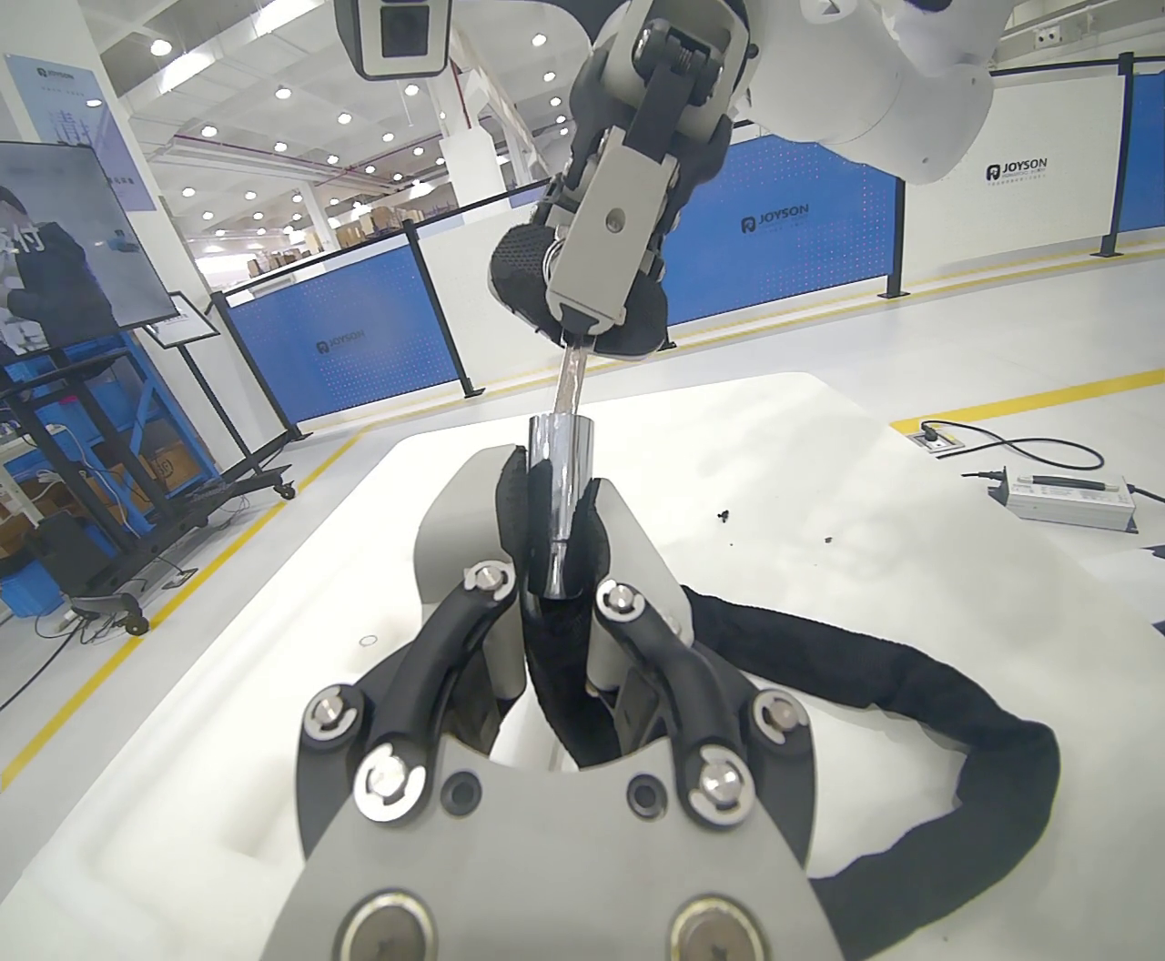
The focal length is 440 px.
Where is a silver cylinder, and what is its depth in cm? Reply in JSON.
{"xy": [560, 439], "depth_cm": 12.1}
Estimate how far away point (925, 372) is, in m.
1.782
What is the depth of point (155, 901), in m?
0.146
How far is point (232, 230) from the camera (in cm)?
418.9
